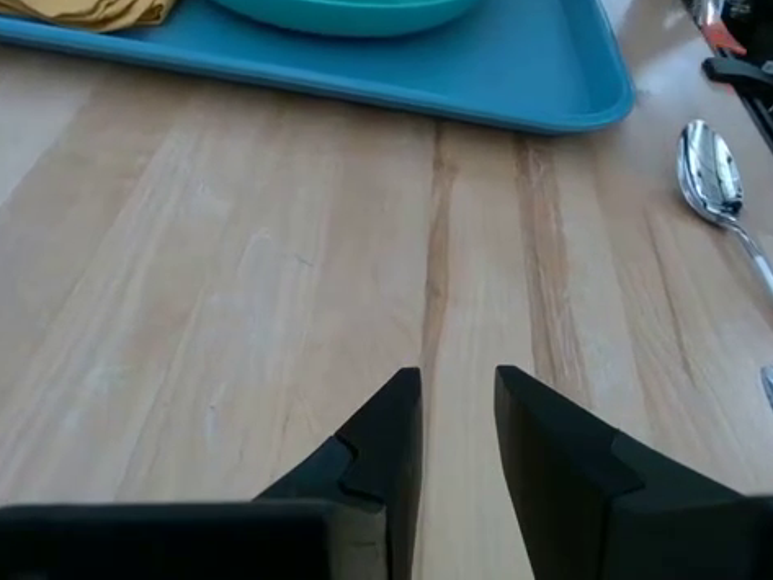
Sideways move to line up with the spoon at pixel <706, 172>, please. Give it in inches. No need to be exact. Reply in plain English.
The lateral offset of the spoon at pixel <706, 172> from the gripper fingertips is 6 in to the right.
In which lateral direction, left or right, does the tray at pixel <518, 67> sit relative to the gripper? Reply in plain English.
From the hand's current position, the tray at pixel <518, 67> is to the right.
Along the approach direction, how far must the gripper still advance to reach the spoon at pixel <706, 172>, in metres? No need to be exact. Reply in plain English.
Along the gripper's pointing direction, the spoon at pixel <706, 172> lies ahead of the fingertips by 0.21 m.
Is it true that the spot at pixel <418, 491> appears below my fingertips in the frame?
Yes.
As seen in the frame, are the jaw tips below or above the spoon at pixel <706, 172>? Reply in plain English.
In the frame, the jaw tips are below the spoon at pixel <706, 172>.
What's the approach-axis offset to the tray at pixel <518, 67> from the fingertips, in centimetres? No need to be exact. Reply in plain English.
Moving straight along its axis, the tool tip reaches the level of the tray at pixel <518, 67> after 30 cm.
